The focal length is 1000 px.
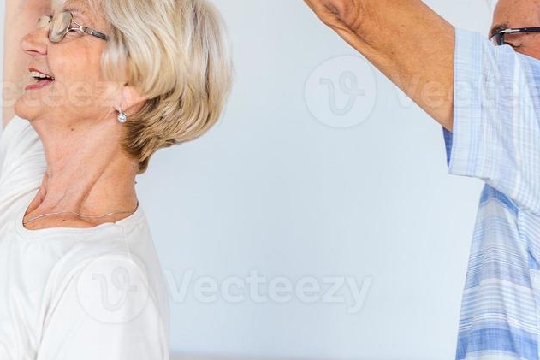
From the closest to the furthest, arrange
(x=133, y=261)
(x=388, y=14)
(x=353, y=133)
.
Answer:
(x=388, y=14), (x=133, y=261), (x=353, y=133)

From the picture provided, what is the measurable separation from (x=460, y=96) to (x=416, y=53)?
7 centimetres

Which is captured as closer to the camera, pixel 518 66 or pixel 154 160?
pixel 518 66

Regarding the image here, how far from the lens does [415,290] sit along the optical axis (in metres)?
3.42

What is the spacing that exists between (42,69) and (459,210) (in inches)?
78.7

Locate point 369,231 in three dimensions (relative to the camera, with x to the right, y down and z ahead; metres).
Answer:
(0.33, 0.17, 3.39)

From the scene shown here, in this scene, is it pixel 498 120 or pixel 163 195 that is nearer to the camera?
pixel 498 120

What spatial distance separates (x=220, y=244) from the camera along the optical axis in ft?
11.1

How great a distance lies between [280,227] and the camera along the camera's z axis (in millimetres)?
3377

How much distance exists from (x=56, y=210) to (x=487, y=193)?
67 cm

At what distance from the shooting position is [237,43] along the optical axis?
11.0 feet

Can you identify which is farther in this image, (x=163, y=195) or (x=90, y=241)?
(x=163, y=195)

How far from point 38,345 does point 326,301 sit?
6.79 feet

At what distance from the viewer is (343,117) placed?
3357 millimetres

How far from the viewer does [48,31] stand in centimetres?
170

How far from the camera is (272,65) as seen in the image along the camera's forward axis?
3.34 meters

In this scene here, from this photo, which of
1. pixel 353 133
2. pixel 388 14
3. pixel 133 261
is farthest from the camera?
pixel 353 133

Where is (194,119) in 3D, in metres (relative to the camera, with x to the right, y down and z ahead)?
(-0.13, -0.11, 1.75)

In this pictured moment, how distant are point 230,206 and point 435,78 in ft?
7.18

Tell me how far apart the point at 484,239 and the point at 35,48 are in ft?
2.67

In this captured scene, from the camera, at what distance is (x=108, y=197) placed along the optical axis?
163cm

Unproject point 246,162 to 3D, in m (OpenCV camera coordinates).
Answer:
(-0.08, -0.06, 3.36)

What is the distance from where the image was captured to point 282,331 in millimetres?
3411
